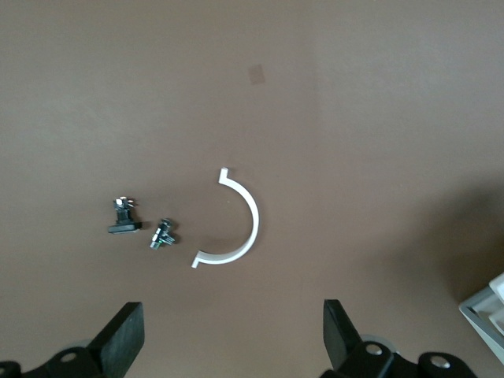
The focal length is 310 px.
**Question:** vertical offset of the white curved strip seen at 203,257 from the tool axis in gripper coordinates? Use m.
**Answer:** It's 0.09 meters down.

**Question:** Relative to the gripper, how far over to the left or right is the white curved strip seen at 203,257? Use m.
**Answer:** Around 0.08 meters to the left.

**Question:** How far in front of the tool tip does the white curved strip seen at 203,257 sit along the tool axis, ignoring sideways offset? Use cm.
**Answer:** 39 centimeters from the fingertips.

